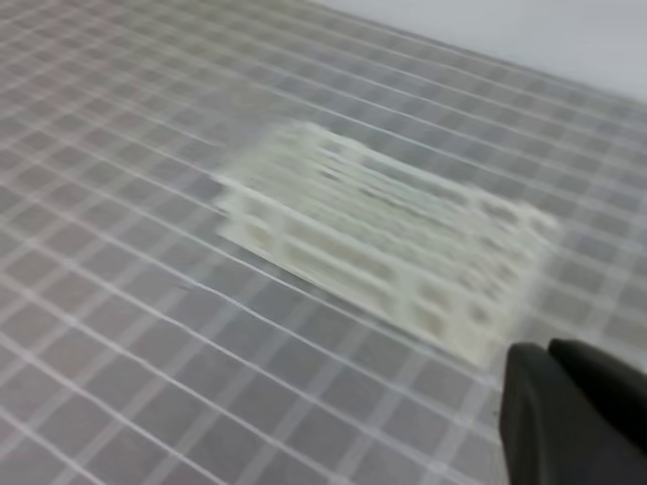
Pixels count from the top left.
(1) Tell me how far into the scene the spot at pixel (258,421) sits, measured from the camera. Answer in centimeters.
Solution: 39.9
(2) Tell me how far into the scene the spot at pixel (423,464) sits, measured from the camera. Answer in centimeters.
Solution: 38.0
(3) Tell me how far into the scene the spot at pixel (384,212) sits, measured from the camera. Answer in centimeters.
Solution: 51.0
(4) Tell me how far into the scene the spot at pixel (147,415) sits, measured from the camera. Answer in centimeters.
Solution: 40.2
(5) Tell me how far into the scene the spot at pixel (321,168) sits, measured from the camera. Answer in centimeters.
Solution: 53.5
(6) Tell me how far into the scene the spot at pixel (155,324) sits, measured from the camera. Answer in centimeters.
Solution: 45.3
